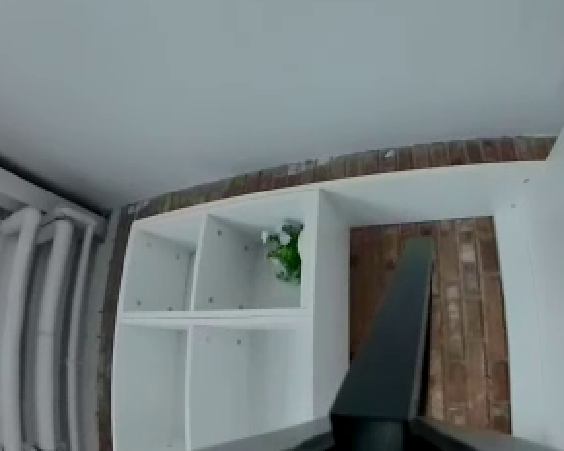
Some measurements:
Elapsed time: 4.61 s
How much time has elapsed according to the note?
4.61 s
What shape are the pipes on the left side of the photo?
They are long, round tubes.
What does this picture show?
A white shelving unit with a small green plant stands against a brick wall, with white pipes on the left and part of a dark gripper in the foreground.
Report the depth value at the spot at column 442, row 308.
29.1 in
